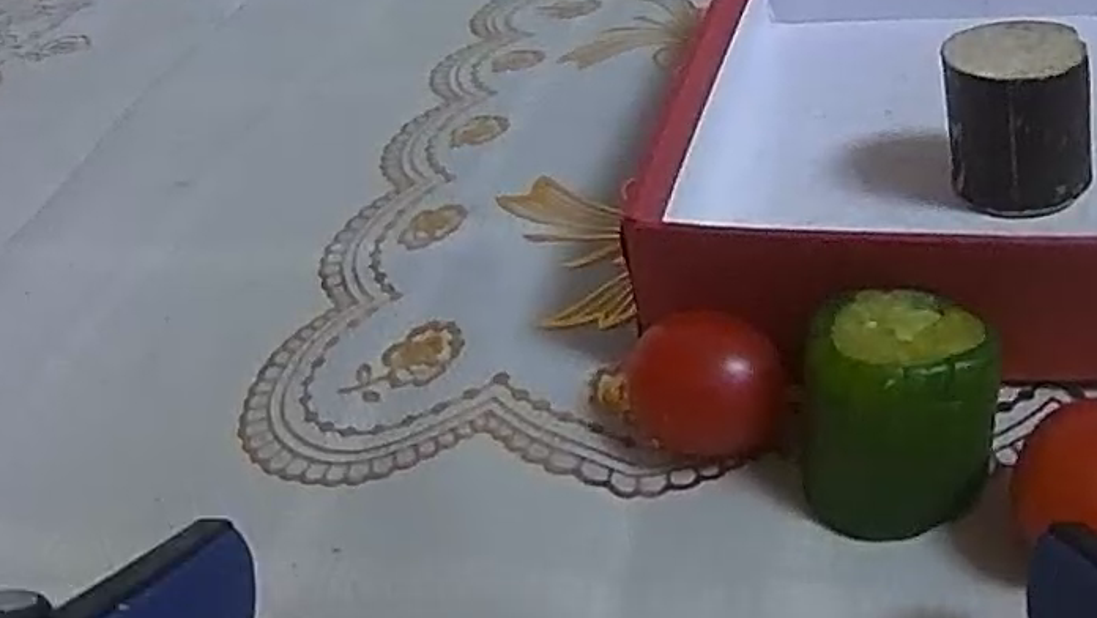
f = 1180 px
Laying a cloth over one half of the frame, left or right, which half leaves the dark cylinder at (1015,117) uncovered?
Answer: left
Compared with panning left, does panning the camera right carry more or less chance of the dark cylinder at (1015,117) blocking the middle of the view?
Answer: more
After applying np.flipud to the image, which would appear higher, the red tomato at (708,382) or the dark cylinder at (1015,117)?
Answer: the red tomato
